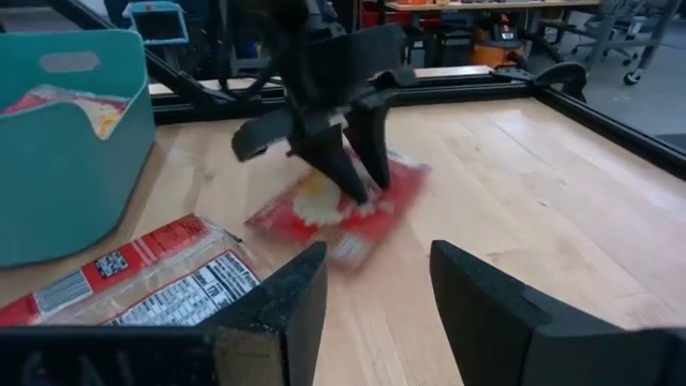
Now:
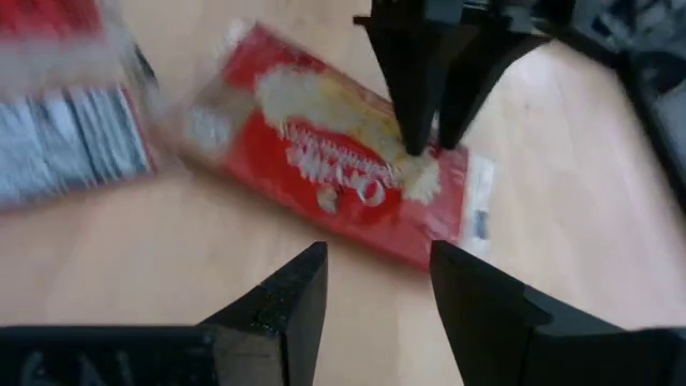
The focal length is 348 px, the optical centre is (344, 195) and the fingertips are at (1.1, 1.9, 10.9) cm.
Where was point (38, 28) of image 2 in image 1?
[182, 243]
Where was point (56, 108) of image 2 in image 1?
[205, 274]
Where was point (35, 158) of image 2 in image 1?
[205, 300]
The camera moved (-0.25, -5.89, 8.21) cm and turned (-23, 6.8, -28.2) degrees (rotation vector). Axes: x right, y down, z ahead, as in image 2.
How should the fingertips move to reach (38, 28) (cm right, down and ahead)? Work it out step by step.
In image 1: (182, 243)
Lens distortion: small
With the camera's turn undone = (182, 243) rotated by (23, -6.8, 28.2) degrees = (148, -3)
Parallax in x = 148 - 38 = 110 px
Pixels from centre = 148 - 344 = -196 px
Depth = (focal length · move right - pixels from centre · move ahead) / parallax = (348 · (-0.25) - (-196) · 8.21) / 110 = (-87 - (-1609.16)) / 110 = 1522.16 / 110 = 13.8 cm
Right of the camera ≈ -12.3 cm
Down from the camera ≈ -6.7 cm
Offset = (right, down, depth) - fingertips = (-12.3, -6.7, 13.8) - (1.1, 1.9, 10.9) = (-13.4, -8.6, 2.9) cm
Between the fingers? no
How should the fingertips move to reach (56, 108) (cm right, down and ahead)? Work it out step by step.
In image 1: (205, 274)
Lens distortion: small
With the camera's turn undone = (205, 274) rotated by (23, -6.8, 28.2) degrees = (163, 45)
Parallax in x = 163 - 56 = 107 px
Pixels from centre = 163 - 344 = -181 px
Depth = (focal length · move right - pixels from centre · move ahead) / parallax = (348 · (-0.25) - (-181) · 8.21) / 107 = (-87 - (-1486.01)) / 107 = 1399.01 / 107 = 13.1 cm
Right of the camera ≈ -11.0 cm
Down from the camera ≈ -3.3 cm
Offset = (right, down, depth) - fingertips = (-11.0, -3.3, 13.1) - (1.1, 1.9, 10.9) = (-12.1, -5.2, 2.2) cm
Between the fingers? no
